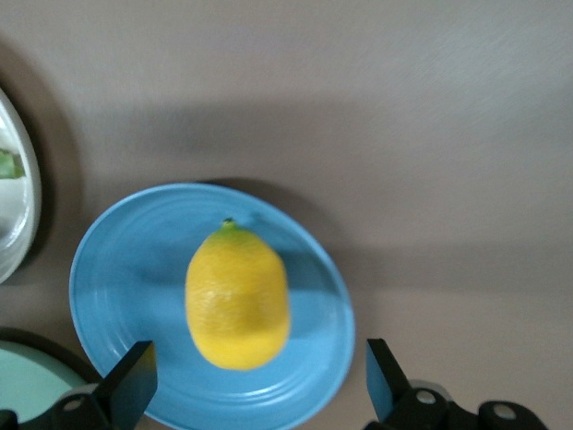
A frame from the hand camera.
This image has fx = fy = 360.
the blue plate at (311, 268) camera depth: 23 cm
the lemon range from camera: 20 cm
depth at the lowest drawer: lowest drawer not visible
